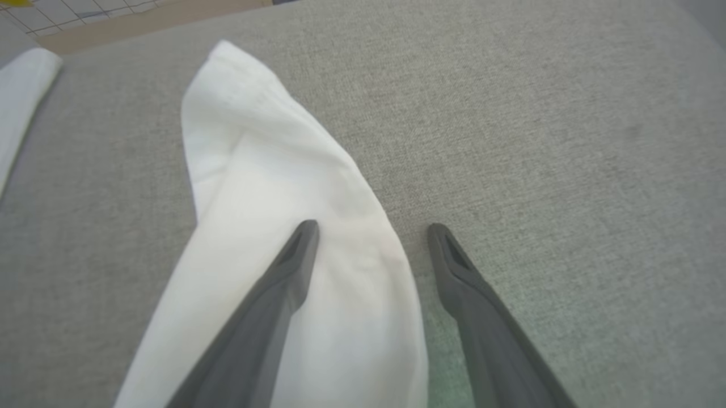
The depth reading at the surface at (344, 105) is 13.0 centimeters.
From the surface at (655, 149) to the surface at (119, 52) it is 28.3 centimeters.
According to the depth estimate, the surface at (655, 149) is 12.6 centimeters from the camera.
